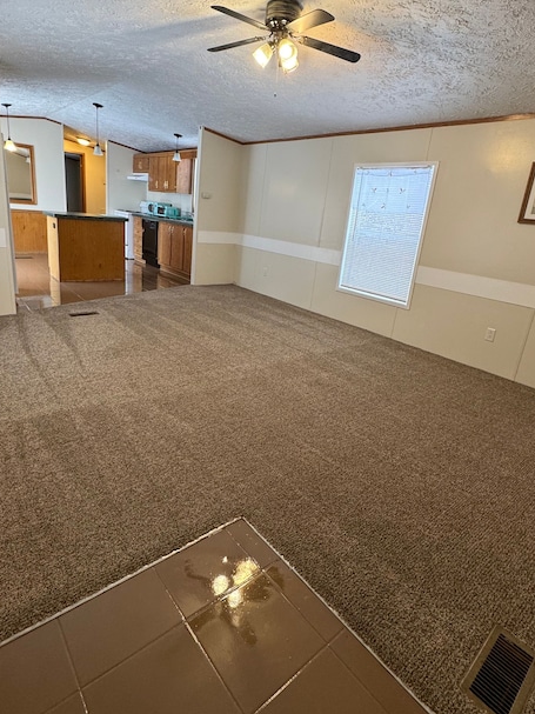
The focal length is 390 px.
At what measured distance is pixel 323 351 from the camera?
404 cm

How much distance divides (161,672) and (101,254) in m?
6.05

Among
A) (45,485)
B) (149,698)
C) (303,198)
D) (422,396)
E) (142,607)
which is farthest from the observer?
(303,198)

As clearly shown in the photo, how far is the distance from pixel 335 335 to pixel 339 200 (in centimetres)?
183

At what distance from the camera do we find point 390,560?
174cm

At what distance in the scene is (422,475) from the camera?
7.47 ft

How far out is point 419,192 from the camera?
4150 mm

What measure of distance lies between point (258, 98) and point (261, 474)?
4092mm

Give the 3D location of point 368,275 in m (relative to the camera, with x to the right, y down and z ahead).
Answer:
(1.26, -1.05, 4.82)

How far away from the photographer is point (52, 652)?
1287 mm

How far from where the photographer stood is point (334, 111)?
4085mm

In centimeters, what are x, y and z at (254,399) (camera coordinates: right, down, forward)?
(-10, 29, 291)

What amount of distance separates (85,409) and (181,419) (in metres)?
0.63

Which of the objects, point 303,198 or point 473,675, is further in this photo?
point 303,198

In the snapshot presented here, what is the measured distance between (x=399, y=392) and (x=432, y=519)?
1.40 metres

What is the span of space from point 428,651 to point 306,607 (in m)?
0.42

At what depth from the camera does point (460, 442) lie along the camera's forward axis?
2.64 m

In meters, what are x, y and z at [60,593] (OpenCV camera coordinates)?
(-0.73, 0.82, 1.46)

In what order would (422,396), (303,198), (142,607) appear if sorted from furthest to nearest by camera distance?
(303,198)
(422,396)
(142,607)

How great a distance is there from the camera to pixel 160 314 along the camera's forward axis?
4698 millimetres

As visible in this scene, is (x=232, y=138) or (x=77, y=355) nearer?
(x=77, y=355)

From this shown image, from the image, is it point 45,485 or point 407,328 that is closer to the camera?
point 45,485

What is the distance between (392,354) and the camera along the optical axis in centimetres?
412
